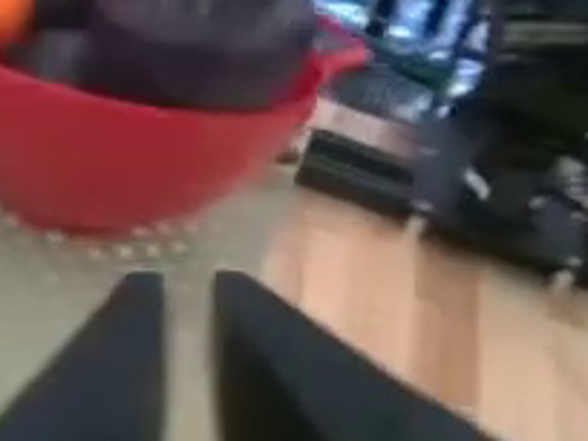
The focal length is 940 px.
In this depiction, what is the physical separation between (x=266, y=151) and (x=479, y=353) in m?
0.340

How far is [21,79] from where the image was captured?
253mm

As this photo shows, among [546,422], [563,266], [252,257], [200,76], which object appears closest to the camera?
[200,76]

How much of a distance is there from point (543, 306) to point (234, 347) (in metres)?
0.607

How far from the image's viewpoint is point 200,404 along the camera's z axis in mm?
276

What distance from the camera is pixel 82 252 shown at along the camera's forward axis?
12.35 inches

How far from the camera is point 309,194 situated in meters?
0.710

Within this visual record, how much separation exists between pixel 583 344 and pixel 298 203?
207mm

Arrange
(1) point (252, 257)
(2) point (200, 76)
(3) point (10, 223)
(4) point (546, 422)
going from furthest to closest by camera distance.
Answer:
(4) point (546, 422)
(1) point (252, 257)
(3) point (10, 223)
(2) point (200, 76)

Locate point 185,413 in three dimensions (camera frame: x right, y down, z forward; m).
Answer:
(-0.032, 0.055, 0.269)

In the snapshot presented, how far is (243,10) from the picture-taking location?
0.267 m

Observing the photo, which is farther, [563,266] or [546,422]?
[563,266]

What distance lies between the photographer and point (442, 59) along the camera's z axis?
3.183m

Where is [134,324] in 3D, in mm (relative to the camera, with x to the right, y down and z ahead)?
(-15, 10, 89)

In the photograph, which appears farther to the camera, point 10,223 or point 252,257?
point 252,257

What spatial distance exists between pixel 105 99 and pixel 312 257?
15.14 inches

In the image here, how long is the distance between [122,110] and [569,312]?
489 millimetres

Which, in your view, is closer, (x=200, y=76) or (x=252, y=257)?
(x=200, y=76)

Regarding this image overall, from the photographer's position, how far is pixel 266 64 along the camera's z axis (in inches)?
10.72

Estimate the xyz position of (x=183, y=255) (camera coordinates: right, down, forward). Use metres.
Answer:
(-0.040, 0.012, 0.334)

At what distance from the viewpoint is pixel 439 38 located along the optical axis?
3.329 metres

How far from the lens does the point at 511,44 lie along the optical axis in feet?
1.704

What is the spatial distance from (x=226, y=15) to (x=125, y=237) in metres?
0.100
